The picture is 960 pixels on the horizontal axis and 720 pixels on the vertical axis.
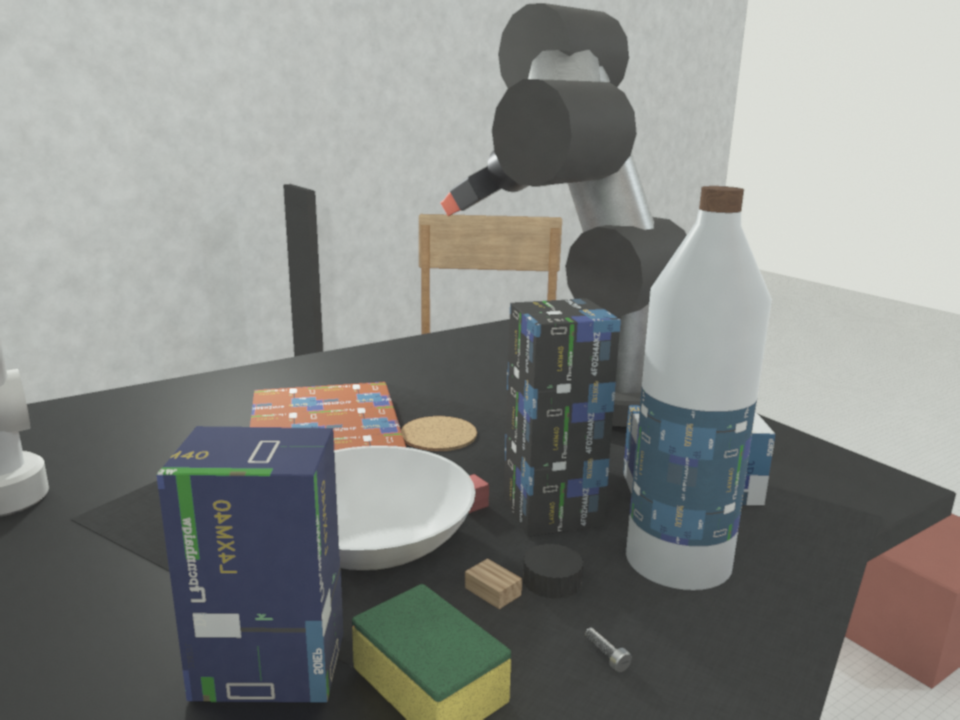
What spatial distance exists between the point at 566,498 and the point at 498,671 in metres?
0.224

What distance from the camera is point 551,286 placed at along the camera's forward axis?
229.0cm

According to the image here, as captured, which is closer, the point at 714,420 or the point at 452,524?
the point at 714,420

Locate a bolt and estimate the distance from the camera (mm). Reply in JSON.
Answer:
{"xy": [615, 655], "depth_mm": 523}

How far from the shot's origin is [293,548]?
18.03 inches

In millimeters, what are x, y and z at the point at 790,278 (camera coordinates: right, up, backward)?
(2171, 570, -5387)

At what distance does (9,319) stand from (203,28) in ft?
3.880

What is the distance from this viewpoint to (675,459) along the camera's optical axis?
586 mm

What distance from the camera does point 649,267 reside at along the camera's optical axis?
853 mm

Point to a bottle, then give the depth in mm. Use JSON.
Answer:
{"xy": [698, 401], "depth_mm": 565}

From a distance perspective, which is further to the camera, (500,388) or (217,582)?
(500,388)

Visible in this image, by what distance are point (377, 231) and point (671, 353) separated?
116.28 inches

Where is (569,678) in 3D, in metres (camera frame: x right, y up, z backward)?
(0.060, -0.215, -0.521)

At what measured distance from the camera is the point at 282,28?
287.7cm

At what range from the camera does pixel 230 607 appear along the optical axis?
0.471 m

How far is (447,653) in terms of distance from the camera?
0.482 m

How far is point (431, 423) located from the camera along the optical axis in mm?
906

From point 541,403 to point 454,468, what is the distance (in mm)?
117
